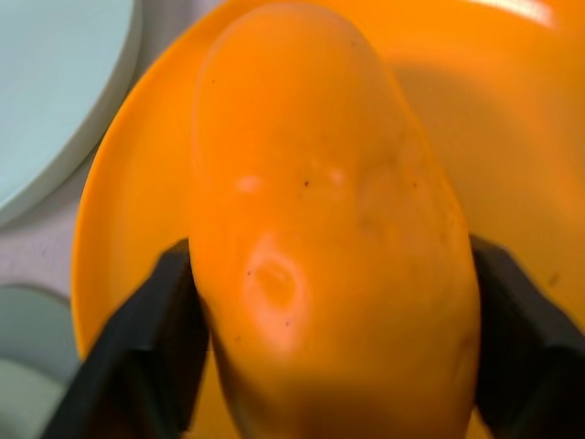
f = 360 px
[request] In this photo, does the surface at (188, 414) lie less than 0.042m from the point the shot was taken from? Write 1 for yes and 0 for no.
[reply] 0
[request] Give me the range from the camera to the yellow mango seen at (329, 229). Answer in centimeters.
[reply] The yellow mango seen at (329, 229) sits about 5.9cm away.
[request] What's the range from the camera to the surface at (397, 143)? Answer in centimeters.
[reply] 6.6cm, roughly.
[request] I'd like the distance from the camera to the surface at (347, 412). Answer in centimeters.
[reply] It's 5.7cm away.
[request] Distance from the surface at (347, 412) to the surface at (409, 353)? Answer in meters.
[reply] They're about 0.014m apart.
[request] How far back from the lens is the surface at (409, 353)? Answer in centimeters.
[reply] 5.7cm from the camera.
